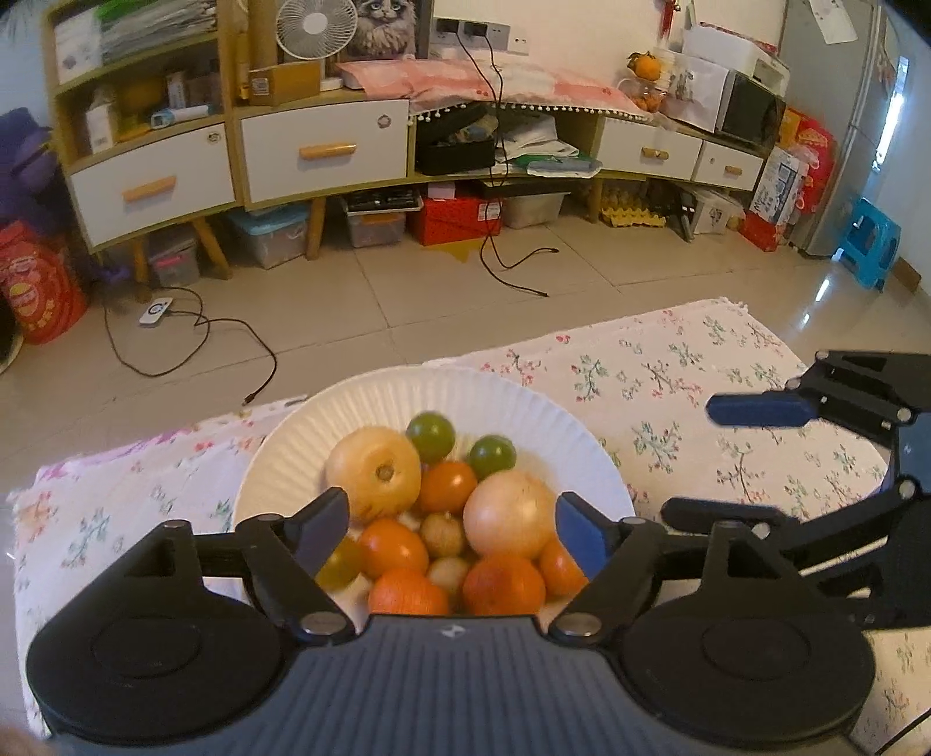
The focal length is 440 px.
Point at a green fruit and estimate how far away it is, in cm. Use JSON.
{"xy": [431, 434], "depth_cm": 24.1}
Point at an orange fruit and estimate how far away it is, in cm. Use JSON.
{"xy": [502, 584], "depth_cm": 17.8}
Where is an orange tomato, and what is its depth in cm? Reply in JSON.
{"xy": [389, 544], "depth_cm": 20.3}
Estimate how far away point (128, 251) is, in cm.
76.1
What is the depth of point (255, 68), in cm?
65.4
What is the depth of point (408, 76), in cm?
74.8
